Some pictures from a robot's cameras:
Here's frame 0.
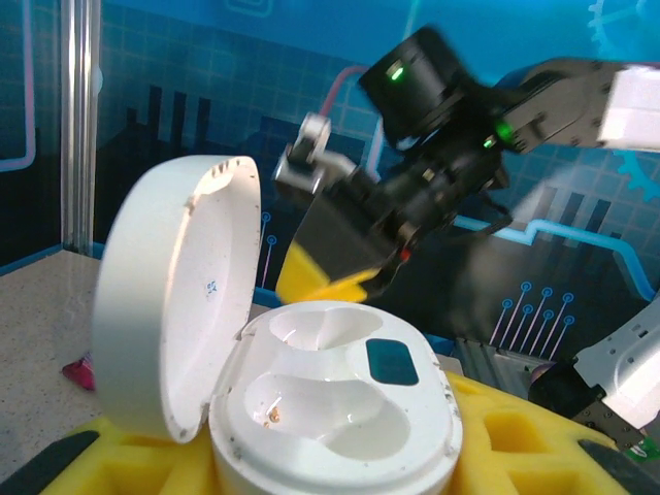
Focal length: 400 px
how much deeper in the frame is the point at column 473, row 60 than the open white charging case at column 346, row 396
The point at column 473, row 60 is farther by 52.4 centimetres.
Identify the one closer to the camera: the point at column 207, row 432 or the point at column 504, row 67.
That's the point at column 207, row 432.
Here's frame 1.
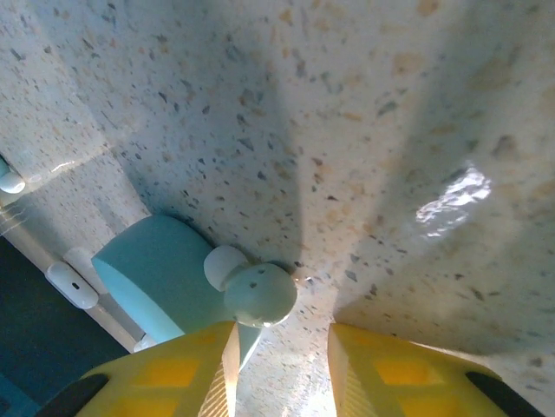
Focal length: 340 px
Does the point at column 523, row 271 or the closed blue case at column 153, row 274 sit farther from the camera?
Looks like the closed blue case at column 153, row 274.
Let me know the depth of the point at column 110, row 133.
It's 9.5 centimetres away.
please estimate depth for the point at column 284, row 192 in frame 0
Around 33.3 centimetres.
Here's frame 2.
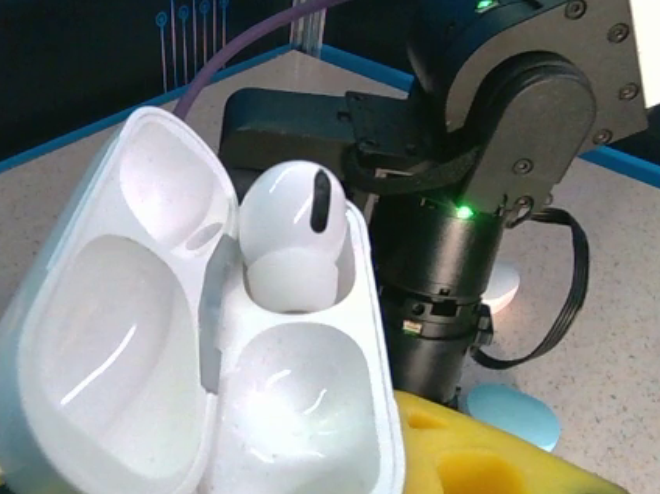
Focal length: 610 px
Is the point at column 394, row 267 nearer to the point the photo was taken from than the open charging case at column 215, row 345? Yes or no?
no
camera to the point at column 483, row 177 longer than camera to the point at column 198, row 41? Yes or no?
no
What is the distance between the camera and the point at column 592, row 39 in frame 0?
55.8 centimetres.
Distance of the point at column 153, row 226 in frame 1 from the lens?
9.7 centimetres, roughly.
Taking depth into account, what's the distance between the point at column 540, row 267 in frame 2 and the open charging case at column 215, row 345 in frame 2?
~52.8 centimetres
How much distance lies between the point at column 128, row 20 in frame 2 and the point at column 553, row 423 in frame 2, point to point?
58.6 centimetres
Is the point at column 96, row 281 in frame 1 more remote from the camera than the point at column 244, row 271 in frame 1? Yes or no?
yes
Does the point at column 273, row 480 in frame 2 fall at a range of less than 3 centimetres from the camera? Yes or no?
no
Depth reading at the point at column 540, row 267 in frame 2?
55.8 centimetres or so.
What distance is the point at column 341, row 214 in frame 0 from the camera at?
The point at column 341, row 214 in frame 0 sits about 25.0 centimetres away.
